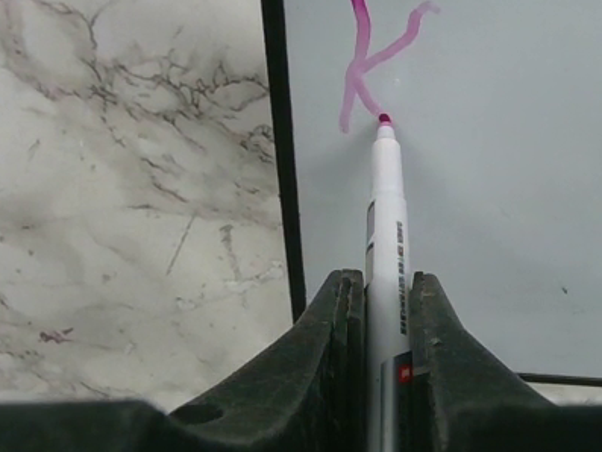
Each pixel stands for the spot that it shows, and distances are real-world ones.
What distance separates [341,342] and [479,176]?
0.10m

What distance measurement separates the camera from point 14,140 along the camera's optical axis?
331 millimetres

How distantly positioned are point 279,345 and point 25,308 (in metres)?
0.24

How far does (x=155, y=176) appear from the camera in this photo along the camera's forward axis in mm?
321

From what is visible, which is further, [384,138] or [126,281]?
[126,281]

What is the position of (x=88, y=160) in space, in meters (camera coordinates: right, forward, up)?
(-0.096, 0.326, 0.031)

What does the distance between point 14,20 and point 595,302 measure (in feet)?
0.97

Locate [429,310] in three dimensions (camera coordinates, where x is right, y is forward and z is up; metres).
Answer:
(0.023, 0.116, -0.015)

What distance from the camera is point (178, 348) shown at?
308 mm

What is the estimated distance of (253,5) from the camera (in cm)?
33.0

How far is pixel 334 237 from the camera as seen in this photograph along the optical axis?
0.23 meters

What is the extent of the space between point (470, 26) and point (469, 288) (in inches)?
4.07

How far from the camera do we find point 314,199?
218 mm

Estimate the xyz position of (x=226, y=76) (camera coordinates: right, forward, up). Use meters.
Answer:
(-0.034, 0.326, 0.072)

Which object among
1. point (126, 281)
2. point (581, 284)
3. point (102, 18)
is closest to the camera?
point (581, 284)

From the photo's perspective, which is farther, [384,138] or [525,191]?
[525,191]

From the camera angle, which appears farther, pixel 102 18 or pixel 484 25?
pixel 102 18

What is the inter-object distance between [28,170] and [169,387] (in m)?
0.12

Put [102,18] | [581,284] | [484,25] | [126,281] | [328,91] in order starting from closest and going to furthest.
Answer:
[484,25] < [328,91] < [581,284] < [126,281] < [102,18]

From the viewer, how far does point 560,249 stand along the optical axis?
21.5 cm

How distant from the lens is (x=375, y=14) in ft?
0.56

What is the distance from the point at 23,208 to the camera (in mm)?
325

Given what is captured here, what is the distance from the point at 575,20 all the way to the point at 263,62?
0.623ft
